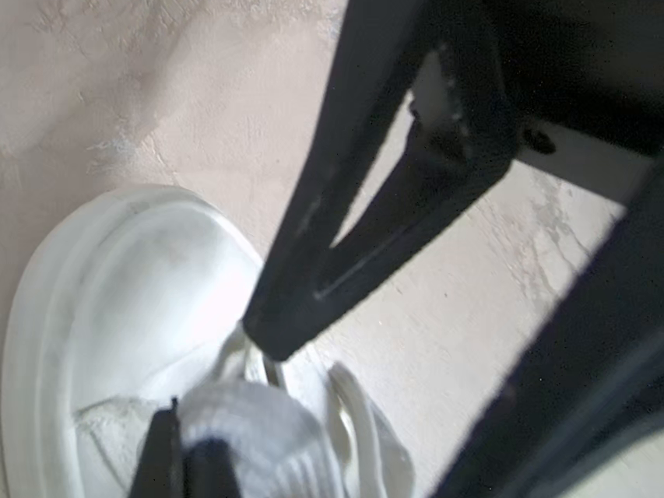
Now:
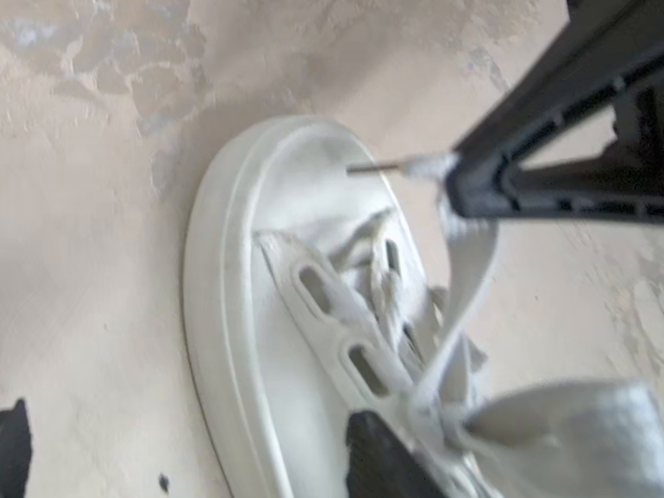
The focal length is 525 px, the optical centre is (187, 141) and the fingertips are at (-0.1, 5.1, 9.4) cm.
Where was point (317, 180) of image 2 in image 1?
[157, 299]
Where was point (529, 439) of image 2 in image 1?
out of view
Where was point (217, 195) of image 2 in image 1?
[24, 354]
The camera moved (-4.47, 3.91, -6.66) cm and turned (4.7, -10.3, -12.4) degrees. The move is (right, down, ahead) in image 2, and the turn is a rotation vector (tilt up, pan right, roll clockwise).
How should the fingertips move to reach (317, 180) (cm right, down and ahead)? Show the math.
Match in image 1: (157, 299)
Lens distortion: small
Corrected for the turn = (157, 299) rotated by (-4.7, 10.3, 12.4) degrees = (212, 347)
Parallax in y = 347 − 180 = 167 px
Pixels from centre = 347 − 141 = 206 px
Depth = (focal length × move down − pixels from centre × move ahead) / parallax = (525 × 3.91 − 206 × (-6.66)) / 167 = (2052.75 − (-1371.96)) / 167 = 3424.71 / 167 = 20.5 cm
Right of the camera = (x − centre x) × depth / focal length = (317 − 187) × 20.5 / 525 = 5.1 cm
Down from the camera = (y − centre y) × depth / focal length = (180 − 141) × 20.5 / 525 = 1.5 cm
Offset = (right, down, depth) − fingertips = (5.1, 1.5, 20.5) − (-0.1, 5.1, 9.4) = (5.2, -3.6, 11.1) cm
Is that point where the fingertips would close? no
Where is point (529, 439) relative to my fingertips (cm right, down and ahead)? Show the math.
Match in image 1: out of view, so can't triangulate
Depth ≈ 11.7 cm
Right of the camera ≈ 7.7 cm
Down from the camera ≈ 6.3 cm
Offset = (right, down, depth) − fingertips = (7.7, 6.3, 11.7) − (-0.1, 5.1, 9.4) = (7.8, 1.2, 2.3) cm
Is that point where the fingertips would close? no
